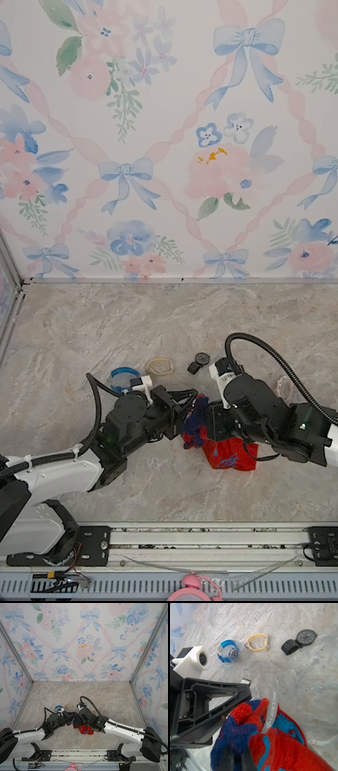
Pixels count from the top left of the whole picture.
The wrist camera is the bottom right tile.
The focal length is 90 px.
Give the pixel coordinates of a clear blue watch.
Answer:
[232, 652]

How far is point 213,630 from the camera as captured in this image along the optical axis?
15.01 inches

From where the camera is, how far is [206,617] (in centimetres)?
42.3

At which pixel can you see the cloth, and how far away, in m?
(286, 748), 0.193 m

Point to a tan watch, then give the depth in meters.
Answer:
(258,643), 0.297 meters

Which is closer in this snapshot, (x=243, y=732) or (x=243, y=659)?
(x=243, y=732)

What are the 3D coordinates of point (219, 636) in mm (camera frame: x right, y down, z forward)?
(-140, -189, 361)

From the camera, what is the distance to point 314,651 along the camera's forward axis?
0.805 feet

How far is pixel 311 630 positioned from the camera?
0.819 ft

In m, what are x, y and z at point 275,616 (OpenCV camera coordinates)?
(0.064, -0.202, 0.303)

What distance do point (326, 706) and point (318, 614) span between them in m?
0.214

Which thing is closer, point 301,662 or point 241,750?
point 241,750

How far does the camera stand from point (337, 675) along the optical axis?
0.222 meters

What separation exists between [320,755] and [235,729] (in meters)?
0.204

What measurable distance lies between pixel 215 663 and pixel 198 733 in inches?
11.31

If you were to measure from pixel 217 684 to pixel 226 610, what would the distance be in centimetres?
41.5

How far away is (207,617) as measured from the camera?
41.7 centimetres

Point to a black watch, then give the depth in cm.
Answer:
[300, 640], 25.0 cm

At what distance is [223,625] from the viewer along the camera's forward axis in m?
0.371

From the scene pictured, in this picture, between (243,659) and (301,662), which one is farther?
(243,659)

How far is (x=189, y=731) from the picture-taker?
0.245 ft
